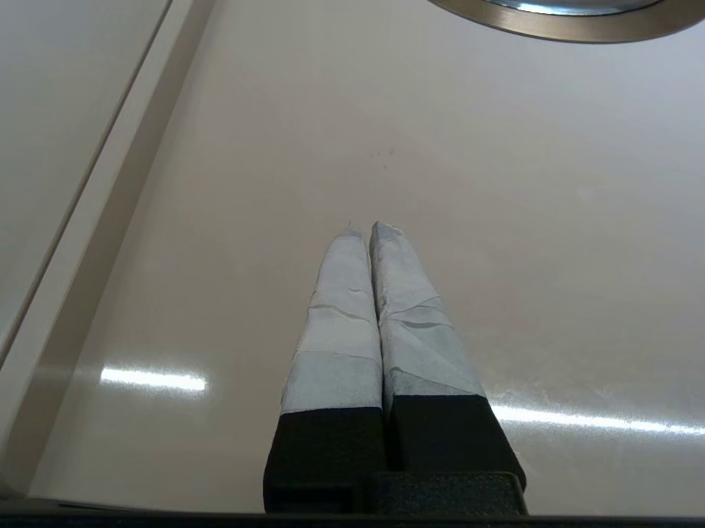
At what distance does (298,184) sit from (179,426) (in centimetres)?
15.7

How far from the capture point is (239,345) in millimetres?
239

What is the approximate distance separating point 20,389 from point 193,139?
7.27 inches

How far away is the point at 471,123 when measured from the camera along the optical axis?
33.3 cm

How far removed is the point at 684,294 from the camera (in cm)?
26.5

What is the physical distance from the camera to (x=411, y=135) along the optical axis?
32.4cm

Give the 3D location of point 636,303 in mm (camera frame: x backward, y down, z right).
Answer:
(-261, 21, 150)

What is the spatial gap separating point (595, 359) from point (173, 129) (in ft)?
0.955

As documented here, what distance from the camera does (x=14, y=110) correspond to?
1.061ft

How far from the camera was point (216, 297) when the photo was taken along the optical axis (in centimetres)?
25.3

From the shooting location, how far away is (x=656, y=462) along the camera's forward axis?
0.713ft

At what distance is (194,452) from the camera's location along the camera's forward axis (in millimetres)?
210

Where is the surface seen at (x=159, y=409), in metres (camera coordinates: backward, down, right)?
(-0.220, 0.069, -0.092)

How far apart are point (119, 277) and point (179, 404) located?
8.4cm

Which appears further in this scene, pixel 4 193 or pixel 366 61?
pixel 366 61

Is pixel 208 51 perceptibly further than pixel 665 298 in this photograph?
Yes

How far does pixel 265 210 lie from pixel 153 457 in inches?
5.80

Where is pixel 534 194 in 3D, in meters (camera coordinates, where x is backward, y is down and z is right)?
(-0.300, -0.043, 0.111)

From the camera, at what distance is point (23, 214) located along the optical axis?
0.274 meters

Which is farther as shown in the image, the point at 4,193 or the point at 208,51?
the point at 208,51

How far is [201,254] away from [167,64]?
152mm
